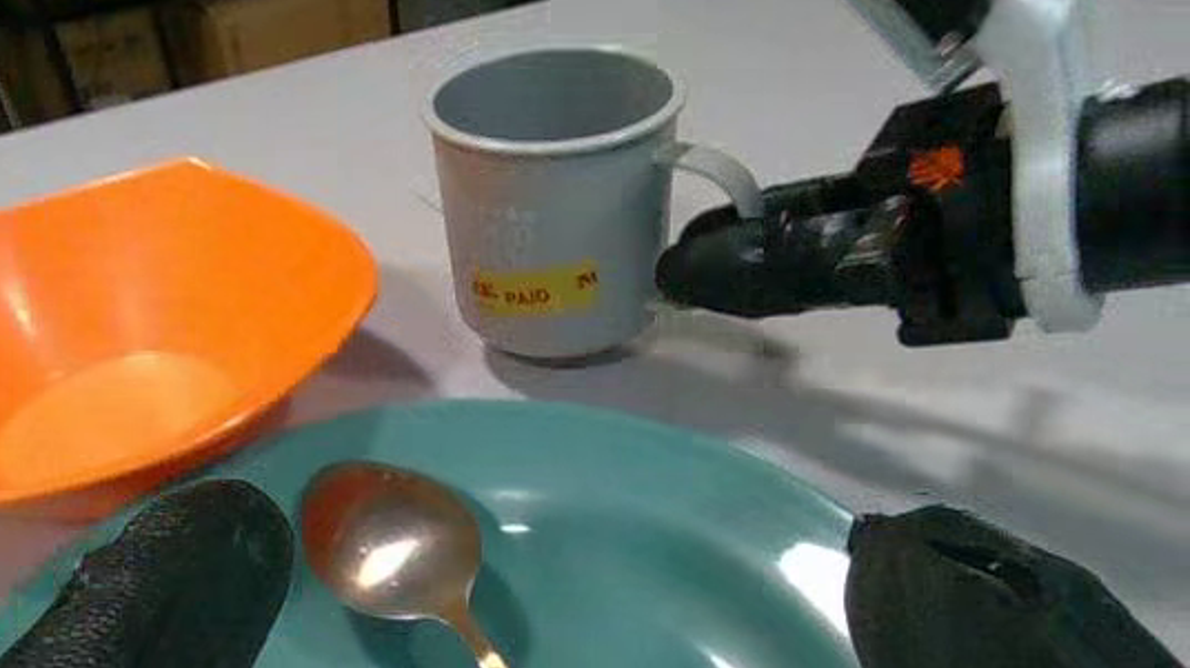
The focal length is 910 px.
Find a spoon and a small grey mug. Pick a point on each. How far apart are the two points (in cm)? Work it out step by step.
Spoon: pixel (387, 535), depth ~ 21.9 cm
Small grey mug: pixel (560, 149), depth ~ 25.5 cm
Offset in the image plane ~ 11.4 cm
Depth offset = 25.5 - 21.9 = 3.6 cm
Straight-line distance = sqrt(offset in the image plane**2 + depth offset**2) = sqrt(11.4**2 + 3.6**2) = 12.0 cm
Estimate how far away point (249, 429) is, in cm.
24.2
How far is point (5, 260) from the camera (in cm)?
32.4
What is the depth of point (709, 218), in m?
0.273
